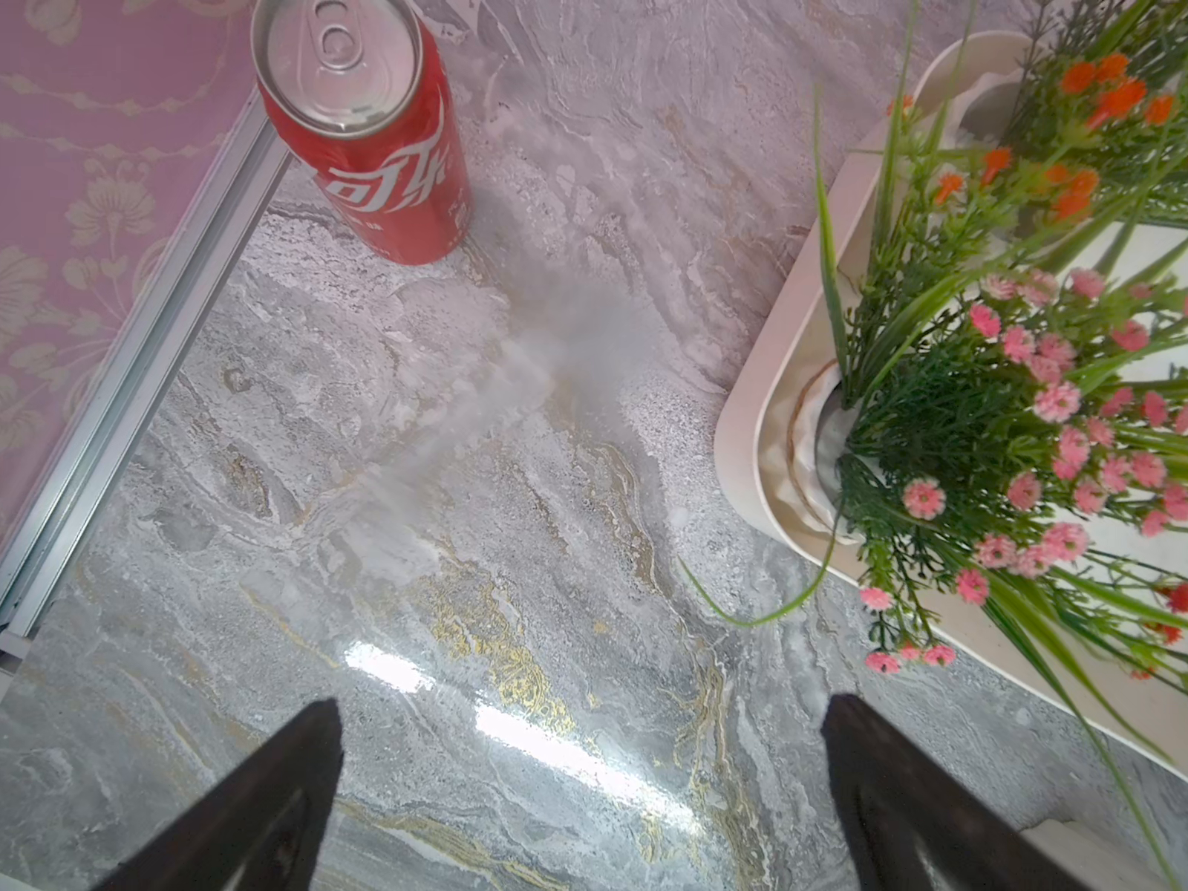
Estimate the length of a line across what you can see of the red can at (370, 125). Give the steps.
Real span: about 5.8 cm
Edges: (287, 142), (452, 109)
Span in pixels = sqrt((452 - 287)^2 + (142 - 109)^2) = 168 px
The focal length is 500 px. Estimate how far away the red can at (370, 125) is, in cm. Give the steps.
Distance = focal length * real span / span in pixels = 500 * 5.8 / 168 = 17.3 cm
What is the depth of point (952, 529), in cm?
16.1
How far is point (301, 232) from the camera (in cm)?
27.0
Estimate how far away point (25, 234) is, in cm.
23.1
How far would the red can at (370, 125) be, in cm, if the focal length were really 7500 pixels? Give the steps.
Distance = focal length * real span / span in pixels = 7500 * 5.8 / 168 = 258.9 cm
